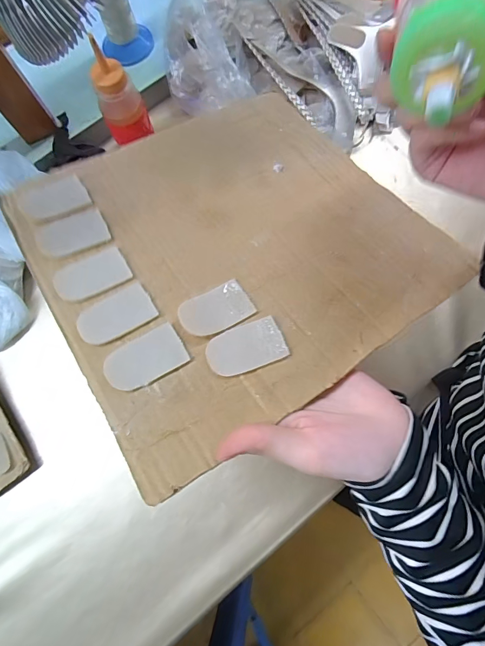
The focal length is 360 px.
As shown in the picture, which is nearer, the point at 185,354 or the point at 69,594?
the point at 185,354

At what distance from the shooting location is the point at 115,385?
0.23 meters

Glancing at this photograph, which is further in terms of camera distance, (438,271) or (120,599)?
(120,599)

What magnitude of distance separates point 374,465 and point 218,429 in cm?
9.3

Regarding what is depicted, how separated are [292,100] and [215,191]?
0.23 metres

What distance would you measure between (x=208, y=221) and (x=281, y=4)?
383 millimetres

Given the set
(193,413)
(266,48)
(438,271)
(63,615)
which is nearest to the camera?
(193,413)

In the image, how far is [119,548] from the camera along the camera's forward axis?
37.5 cm

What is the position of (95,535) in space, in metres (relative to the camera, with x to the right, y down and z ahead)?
(-0.155, 0.225, 0.379)

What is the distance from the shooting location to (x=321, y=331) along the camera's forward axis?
0.817 feet

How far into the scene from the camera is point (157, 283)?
269mm

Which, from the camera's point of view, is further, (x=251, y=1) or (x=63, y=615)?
(x=251, y=1)

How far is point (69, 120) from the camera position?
1.531 feet

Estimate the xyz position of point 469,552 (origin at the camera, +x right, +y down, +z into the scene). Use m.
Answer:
(0.143, 0.145, 0.227)

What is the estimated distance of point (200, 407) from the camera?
0.23m

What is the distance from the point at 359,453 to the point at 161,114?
48.7 centimetres

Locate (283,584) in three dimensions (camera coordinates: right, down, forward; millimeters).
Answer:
(109, 696, 954)

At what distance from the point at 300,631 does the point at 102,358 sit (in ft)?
3.39

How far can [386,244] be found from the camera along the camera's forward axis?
285 millimetres

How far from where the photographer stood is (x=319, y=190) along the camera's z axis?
1.026 feet

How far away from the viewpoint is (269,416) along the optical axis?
0.22 meters

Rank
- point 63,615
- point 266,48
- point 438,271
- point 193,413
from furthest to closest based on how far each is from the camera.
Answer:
point 266,48
point 63,615
point 438,271
point 193,413

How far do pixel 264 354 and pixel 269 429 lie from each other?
52 millimetres
